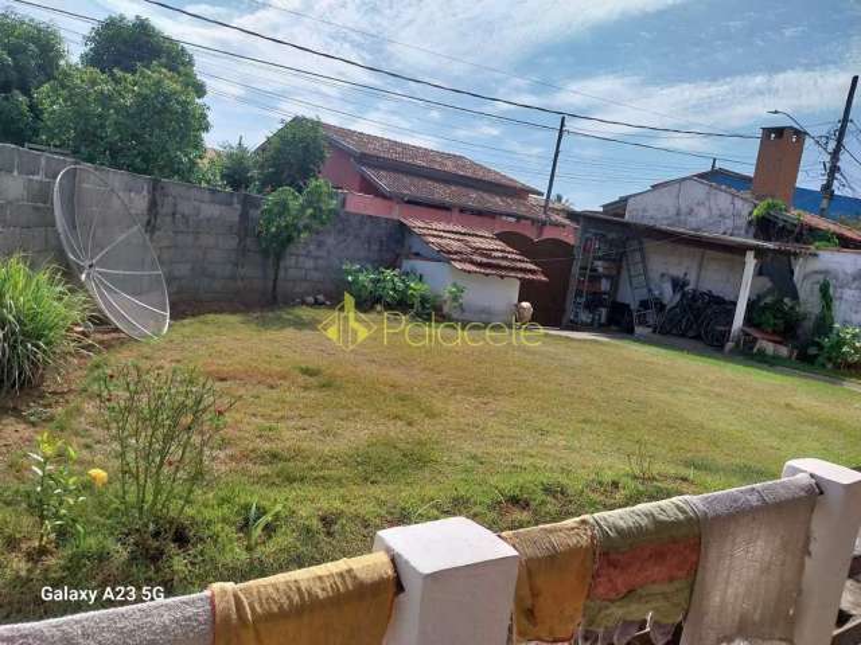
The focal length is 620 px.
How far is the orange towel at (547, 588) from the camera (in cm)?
169.9
